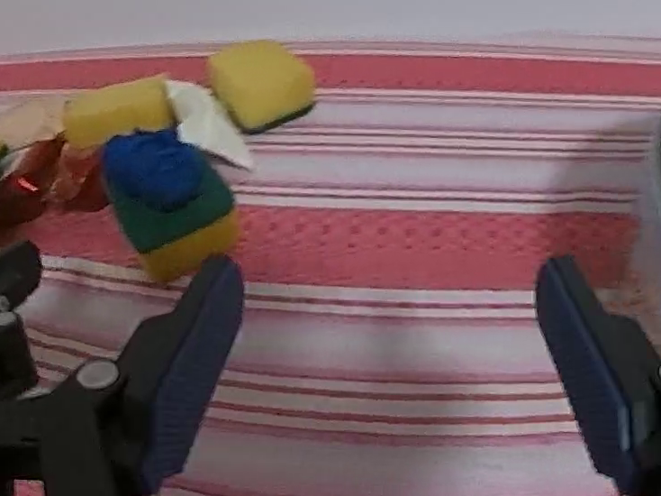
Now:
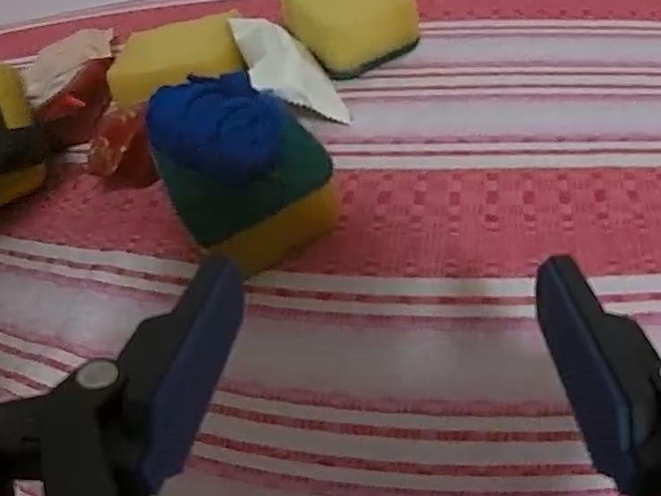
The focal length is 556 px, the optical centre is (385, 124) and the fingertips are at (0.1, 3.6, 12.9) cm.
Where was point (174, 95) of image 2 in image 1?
[124, 143]
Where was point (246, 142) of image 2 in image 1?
[174, 180]
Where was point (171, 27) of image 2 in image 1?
[118, 86]
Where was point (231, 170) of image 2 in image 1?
[162, 200]
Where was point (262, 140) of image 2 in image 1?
[186, 179]
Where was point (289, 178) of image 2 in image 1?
[202, 207]
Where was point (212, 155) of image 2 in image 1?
[150, 188]
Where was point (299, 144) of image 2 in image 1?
[211, 184]
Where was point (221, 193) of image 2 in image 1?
[153, 216]
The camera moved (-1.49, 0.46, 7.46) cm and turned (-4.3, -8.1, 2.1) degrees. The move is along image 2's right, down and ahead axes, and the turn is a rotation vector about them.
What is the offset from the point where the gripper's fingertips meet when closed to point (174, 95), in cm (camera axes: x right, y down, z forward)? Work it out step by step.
In image 1: (124, 143)
Lens distortion: too large to triangulate
Estimated depth ≈ 18.5 cm
Right of the camera ≈ -7.4 cm
Down from the camera ≈ -1.0 cm
Offset = (right, down, depth) - fingertips = (-7.4, -1.0, 18.5) - (0.1, 3.6, 12.9) = (-7.5, -4.6, 5.6) cm
Between the fingers? no
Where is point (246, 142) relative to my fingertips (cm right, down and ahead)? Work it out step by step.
In image 1: (174, 180)
Lens distortion: too large to triangulate
Estimated depth ≈ 17.3 cm
Right of the camera = (x - centre x) · depth / focal length = (246 - 385) · 17.3 / 556 = -4.3 cm
Down from the camera = (y - centre y) · depth / focal length = (142 - 124) · 17.3 / 556 = 0.6 cm
Offset = (right, down, depth) - fingertips = (-4.3, 0.6, 17.3) - (0.1, 3.6, 12.9) = (-4.4, -3.0, 4.4) cm
Between the fingers? no
